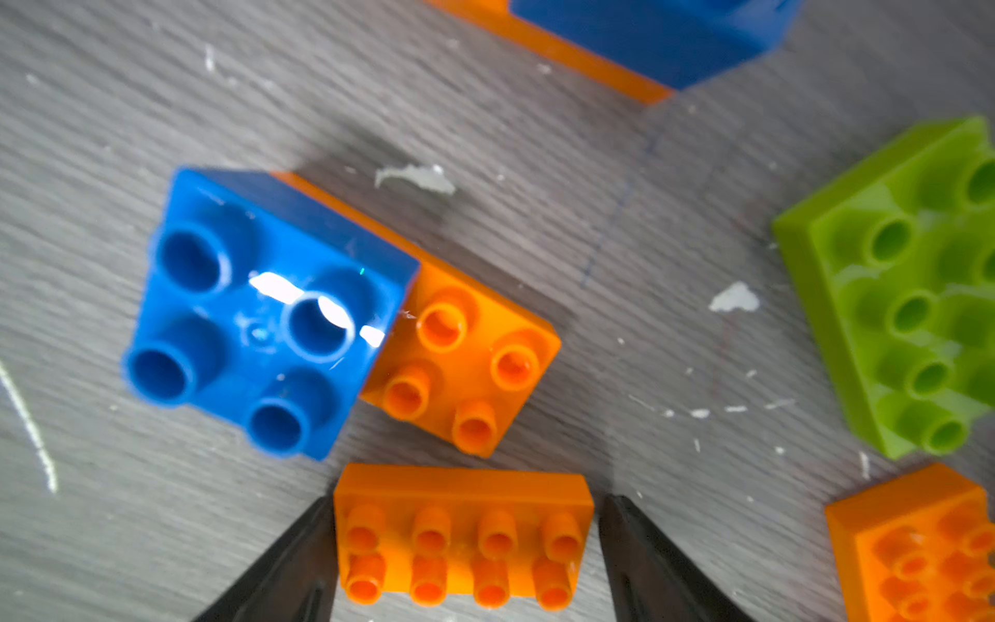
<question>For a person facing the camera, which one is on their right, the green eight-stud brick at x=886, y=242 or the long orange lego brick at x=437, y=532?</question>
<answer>the long orange lego brick</answer>
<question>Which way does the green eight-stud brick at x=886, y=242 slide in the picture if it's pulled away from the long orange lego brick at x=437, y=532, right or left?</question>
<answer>right</answer>
